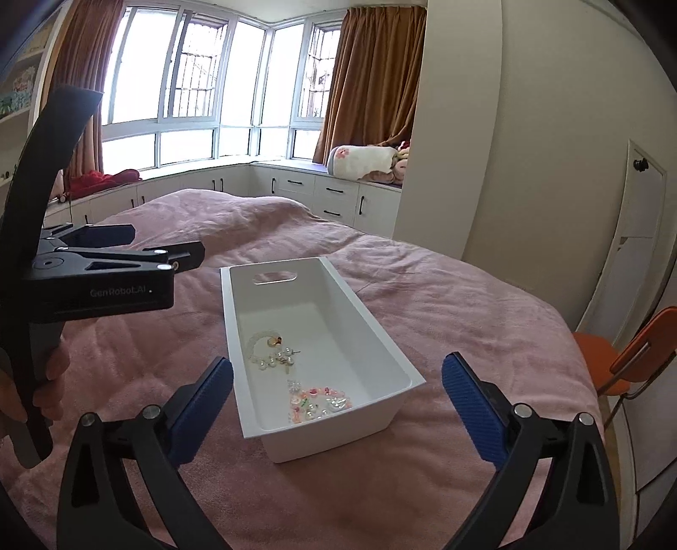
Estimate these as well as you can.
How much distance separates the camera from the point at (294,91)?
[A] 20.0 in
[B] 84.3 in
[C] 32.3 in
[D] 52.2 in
[B]
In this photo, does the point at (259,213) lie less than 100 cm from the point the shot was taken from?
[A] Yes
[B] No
[A]
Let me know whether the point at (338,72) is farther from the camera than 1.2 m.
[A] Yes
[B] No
[A]
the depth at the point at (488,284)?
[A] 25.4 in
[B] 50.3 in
[A]
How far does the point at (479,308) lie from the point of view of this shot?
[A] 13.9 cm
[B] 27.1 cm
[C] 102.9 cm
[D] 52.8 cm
[D]
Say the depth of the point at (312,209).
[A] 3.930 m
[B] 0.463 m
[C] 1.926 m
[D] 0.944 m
[C]
